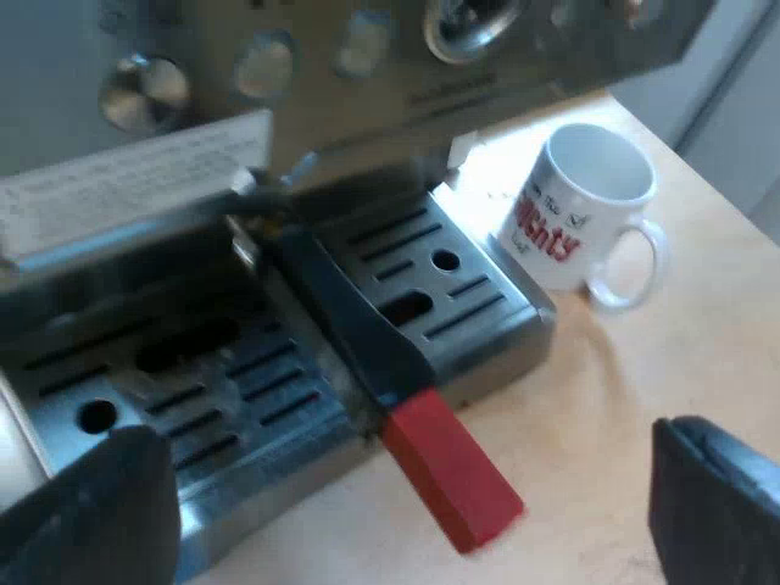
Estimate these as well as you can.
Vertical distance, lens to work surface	0.390 m
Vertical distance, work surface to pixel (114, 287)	0.068 m
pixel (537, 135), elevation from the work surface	0.000 m
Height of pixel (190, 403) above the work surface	0.057 m
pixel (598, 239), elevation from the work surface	0.061 m
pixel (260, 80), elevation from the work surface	0.274 m
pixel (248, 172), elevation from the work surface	0.246 m
